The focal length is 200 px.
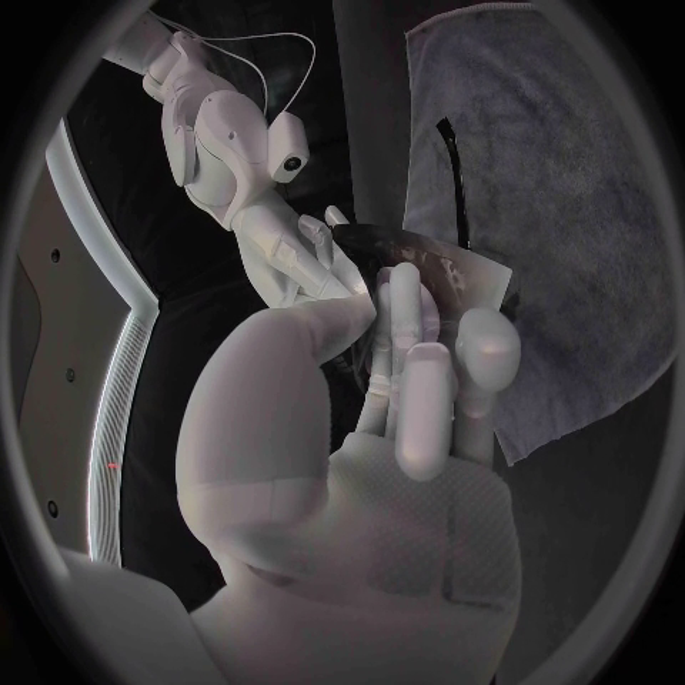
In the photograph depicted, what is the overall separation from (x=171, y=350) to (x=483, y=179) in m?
1.47

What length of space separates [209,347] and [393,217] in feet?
3.37

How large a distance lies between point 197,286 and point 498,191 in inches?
61.93

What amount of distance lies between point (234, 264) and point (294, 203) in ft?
1.68

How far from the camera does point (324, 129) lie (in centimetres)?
78.8

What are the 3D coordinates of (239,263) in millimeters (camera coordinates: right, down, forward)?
(-685, -407, 1101)

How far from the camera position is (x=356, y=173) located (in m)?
0.53

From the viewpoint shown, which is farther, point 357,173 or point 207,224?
point 207,224

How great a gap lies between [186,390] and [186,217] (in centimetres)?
84.9

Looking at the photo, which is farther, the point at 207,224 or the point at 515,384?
the point at 207,224

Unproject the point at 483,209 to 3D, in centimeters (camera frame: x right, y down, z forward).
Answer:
(12.6, -9.7, 13.2)

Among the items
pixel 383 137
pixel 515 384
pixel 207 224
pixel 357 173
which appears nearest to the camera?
pixel 515 384

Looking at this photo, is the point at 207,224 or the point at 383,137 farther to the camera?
the point at 207,224

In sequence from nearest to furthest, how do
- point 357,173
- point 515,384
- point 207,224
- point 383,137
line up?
point 515,384 → point 383,137 → point 357,173 → point 207,224

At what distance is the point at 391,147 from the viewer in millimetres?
263

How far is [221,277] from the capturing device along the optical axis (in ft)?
3.65

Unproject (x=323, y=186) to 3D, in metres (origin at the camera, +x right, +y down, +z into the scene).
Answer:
(-0.130, -0.750, 1.013)

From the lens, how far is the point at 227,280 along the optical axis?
1.10m

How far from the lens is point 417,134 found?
0.600 feet

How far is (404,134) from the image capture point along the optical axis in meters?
0.21

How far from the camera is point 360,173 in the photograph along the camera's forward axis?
48.4 cm

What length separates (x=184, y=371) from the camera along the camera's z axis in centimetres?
84.9

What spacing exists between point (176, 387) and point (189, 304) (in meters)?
0.51
